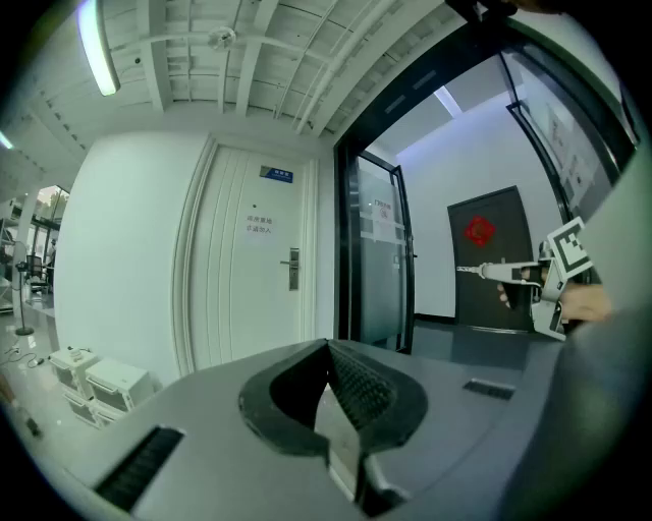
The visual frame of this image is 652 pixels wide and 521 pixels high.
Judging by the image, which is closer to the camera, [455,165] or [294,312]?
[294,312]

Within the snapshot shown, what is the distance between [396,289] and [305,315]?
1.002m

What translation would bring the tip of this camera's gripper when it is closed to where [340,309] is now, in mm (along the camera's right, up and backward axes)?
(101, -364, -1160)

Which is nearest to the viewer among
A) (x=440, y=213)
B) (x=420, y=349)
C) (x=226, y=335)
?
(x=226, y=335)

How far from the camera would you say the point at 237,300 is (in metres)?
0.980

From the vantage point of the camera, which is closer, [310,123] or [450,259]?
[310,123]

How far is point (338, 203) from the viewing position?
4.962 ft

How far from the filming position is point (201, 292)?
86.0cm

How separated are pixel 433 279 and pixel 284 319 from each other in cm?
408.5

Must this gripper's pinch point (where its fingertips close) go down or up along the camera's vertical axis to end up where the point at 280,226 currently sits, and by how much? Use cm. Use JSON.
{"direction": "up", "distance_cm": 34.4}

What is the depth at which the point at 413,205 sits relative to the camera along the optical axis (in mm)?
4264

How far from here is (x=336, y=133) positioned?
1.714 meters

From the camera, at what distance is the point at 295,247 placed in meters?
1.277

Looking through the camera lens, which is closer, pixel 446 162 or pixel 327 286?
pixel 327 286

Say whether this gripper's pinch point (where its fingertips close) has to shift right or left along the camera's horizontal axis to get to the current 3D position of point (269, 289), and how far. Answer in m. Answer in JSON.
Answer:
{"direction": "left", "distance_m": 0.449}

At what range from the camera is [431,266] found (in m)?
3.751

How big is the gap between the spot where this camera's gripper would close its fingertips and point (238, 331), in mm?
1138

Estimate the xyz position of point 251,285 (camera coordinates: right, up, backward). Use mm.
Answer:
(-560, -179, -1046)

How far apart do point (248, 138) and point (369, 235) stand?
1.550 metres

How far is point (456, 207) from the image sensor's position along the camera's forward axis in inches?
127.66

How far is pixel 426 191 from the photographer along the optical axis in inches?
154.55

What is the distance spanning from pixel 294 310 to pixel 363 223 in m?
1.005

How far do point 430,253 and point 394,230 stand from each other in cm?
294.9

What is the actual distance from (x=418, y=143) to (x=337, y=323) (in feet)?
19.998

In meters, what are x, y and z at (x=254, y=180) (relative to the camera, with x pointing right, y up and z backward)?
(-0.645, 0.705, -1.179)

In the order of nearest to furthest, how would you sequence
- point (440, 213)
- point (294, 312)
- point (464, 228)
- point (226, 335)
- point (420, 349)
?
point (226, 335)
point (294, 312)
point (420, 349)
point (464, 228)
point (440, 213)

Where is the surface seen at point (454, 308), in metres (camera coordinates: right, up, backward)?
(3.173, -1.201, -3.107)
